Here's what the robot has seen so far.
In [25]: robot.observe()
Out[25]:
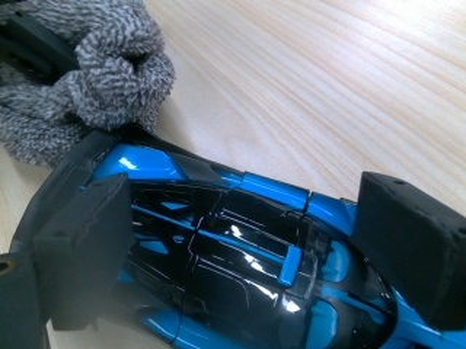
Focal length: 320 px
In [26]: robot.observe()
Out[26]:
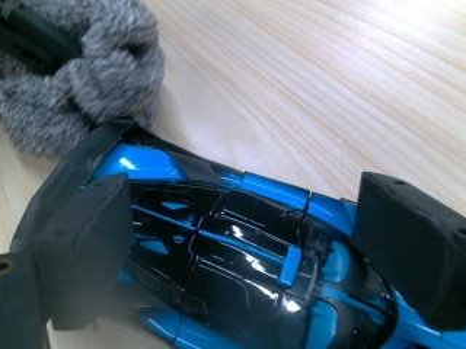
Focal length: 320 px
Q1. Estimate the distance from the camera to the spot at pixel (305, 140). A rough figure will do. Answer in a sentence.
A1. The z-distance from the camera to the spot at pixel (305, 140) is 6 in.

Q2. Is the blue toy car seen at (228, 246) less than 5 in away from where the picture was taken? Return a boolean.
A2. true

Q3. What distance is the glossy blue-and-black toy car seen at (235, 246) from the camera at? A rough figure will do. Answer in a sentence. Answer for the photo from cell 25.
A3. The glossy blue-and-black toy car seen at (235, 246) sits 4 in from the camera.

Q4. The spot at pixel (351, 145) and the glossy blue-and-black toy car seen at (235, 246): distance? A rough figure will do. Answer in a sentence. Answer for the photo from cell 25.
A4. Measured in 3D, the distance from the spot at pixel (351, 145) to the glossy blue-and-black toy car seen at (235, 246) is 3 in.

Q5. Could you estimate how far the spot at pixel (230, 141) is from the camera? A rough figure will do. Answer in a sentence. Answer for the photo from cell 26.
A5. The camera is separated from the spot at pixel (230, 141) by 6 in.

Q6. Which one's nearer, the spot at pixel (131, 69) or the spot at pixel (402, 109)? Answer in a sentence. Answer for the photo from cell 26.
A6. Of the spot at pixel (131, 69) and the spot at pixel (402, 109), nearest the camera position is the spot at pixel (131, 69).

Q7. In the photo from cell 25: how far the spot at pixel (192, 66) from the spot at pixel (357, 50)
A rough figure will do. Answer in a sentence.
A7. Measured in 3D, the distance from the spot at pixel (192, 66) to the spot at pixel (357, 50) is 4 in.

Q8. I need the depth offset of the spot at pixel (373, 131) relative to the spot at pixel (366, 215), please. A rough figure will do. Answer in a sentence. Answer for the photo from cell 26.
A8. From the camera, the spot at pixel (373, 131) is more distant than the spot at pixel (366, 215) by 3 in.

